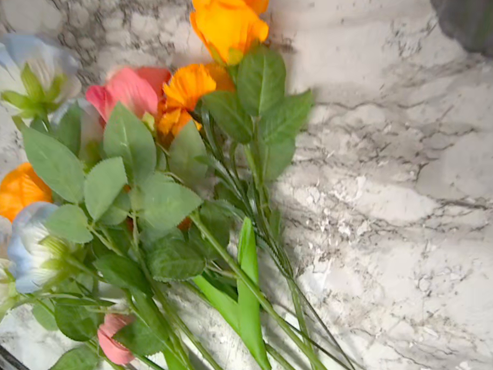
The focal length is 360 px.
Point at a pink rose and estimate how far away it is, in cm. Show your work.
Pixel: (130, 89)
Endpoints: (86, 98), (162, 88)
Size in pixels = √((162 - 86)² + (98 - 88)²) = 77 px
Physical size ≈ 6.3 cm
Depth = focal length × physical size / size in pixels = 360 × 6.3 / 77 = 29.5 cm
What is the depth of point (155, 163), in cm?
28.9
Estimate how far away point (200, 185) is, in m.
0.314
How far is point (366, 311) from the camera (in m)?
0.272
